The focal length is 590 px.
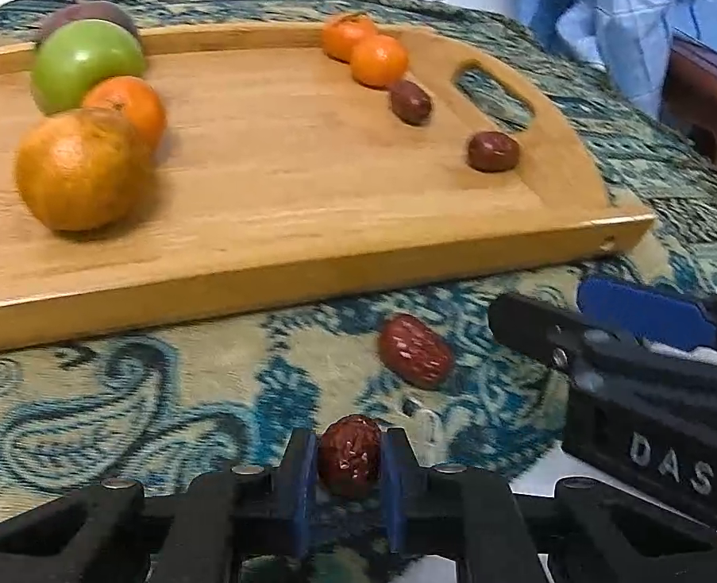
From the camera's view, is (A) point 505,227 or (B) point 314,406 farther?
(A) point 505,227

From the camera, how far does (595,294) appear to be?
0.685ft

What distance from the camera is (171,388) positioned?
191 mm

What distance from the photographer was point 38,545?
0.241 ft

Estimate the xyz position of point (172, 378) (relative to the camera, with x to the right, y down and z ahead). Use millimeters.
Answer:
(-63, 29, 193)

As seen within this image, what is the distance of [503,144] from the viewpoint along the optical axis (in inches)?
11.58

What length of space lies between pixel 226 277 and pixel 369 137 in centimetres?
14.6

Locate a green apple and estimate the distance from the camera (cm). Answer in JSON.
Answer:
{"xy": [86, 61], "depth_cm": 24.2}

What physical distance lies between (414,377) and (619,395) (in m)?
0.087

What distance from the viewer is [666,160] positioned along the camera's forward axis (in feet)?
1.315

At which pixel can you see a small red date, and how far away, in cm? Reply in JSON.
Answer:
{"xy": [351, 454], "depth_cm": 13.5}

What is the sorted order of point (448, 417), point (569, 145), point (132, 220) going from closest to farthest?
point (448, 417)
point (132, 220)
point (569, 145)

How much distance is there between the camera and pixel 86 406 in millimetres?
177

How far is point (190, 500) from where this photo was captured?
0.288 ft

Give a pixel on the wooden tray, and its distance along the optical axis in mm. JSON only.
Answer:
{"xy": [228, 291], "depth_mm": 201}

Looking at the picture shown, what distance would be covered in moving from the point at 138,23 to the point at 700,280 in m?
0.467

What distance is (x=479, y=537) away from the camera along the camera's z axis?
0.078m

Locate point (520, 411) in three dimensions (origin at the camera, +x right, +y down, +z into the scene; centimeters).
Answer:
(6.0, 4.4, 21.0)

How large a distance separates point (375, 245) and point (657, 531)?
0.151 metres
